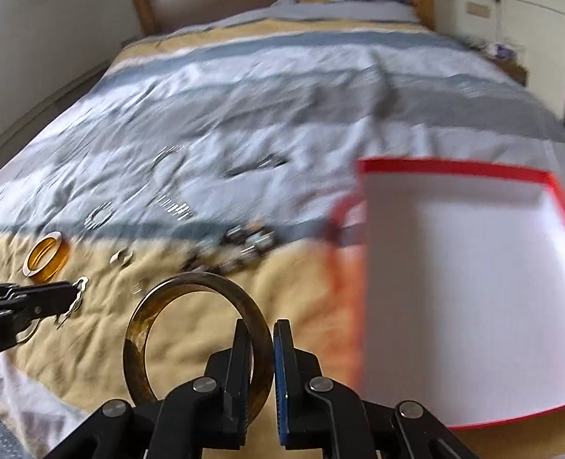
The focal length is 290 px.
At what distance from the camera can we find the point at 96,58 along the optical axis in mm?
1609

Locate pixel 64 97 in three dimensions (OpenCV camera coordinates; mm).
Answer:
(-1443, -946, 1417)

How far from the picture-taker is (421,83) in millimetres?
455

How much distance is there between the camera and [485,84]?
44.0 centimetres

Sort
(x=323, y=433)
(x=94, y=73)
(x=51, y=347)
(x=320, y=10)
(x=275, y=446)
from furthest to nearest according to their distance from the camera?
(x=94, y=73), (x=320, y=10), (x=51, y=347), (x=275, y=446), (x=323, y=433)

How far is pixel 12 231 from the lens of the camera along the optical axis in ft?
1.128

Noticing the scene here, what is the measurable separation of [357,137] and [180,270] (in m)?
0.243

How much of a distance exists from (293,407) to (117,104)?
0.931 metres

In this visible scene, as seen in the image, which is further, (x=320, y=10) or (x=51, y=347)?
(x=320, y=10)

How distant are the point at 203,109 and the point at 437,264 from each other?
0.465 metres

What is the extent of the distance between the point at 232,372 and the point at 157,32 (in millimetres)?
2189

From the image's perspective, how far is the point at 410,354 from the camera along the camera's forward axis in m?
0.166

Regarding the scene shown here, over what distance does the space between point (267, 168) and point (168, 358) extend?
0.720 ft

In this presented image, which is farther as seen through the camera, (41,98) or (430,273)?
(41,98)

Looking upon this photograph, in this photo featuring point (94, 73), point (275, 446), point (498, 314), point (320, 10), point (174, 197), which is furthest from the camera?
point (94, 73)

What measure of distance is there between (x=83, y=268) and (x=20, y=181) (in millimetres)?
539

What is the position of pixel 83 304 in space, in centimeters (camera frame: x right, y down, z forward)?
(-19.5, 7.0, 23.1)

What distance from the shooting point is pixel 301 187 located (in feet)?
0.935

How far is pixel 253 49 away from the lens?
0.871 meters

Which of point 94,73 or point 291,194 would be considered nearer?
point 291,194

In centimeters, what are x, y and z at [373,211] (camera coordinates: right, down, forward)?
(8.1, -1.7, 25.1)

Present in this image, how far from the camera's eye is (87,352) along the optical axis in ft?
0.632

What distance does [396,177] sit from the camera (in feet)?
0.796
